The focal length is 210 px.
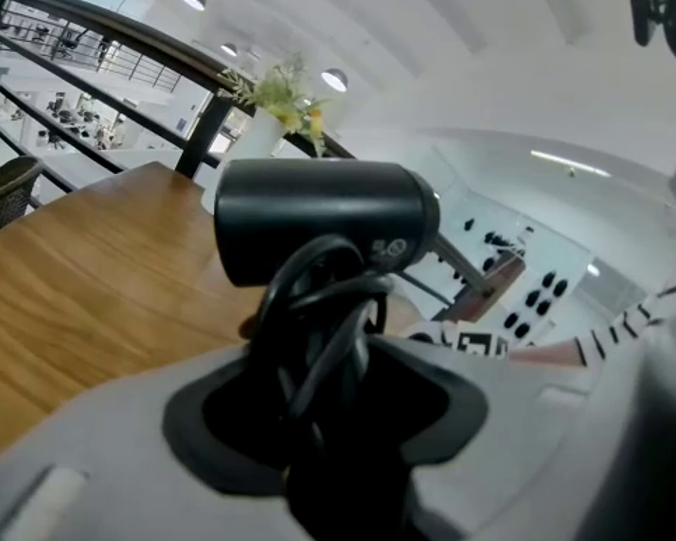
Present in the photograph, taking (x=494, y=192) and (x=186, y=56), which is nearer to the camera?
(x=186, y=56)

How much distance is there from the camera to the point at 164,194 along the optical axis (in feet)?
1.038

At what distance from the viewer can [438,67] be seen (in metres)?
2.386

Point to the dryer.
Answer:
(322, 219)

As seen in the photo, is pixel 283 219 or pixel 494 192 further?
pixel 494 192

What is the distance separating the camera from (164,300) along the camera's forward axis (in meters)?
0.199

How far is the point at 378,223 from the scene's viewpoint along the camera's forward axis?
11.1 cm

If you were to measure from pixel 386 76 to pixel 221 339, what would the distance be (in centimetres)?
497.0

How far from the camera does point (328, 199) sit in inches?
4.06

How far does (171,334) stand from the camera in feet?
0.592

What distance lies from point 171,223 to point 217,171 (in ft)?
0.462

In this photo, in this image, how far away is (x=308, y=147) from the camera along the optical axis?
50.2 centimetres

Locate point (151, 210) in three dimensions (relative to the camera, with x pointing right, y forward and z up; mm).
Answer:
(-310, 266, 89)

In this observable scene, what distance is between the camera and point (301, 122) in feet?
1.119

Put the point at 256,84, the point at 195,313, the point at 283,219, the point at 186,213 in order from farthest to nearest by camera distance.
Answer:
the point at 186,213, the point at 256,84, the point at 195,313, the point at 283,219

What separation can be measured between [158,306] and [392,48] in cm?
458.7

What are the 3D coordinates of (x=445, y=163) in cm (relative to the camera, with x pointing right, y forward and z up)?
(205.7, 342.1, 191.9)

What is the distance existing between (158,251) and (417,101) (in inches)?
155.20
